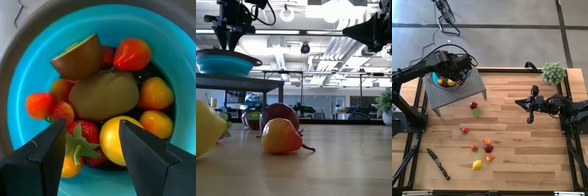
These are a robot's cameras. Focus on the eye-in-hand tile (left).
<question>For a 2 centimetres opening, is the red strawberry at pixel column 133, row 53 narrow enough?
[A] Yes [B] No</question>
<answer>[B]</answer>
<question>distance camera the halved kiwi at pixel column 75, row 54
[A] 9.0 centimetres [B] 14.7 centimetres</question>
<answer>[B]</answer>
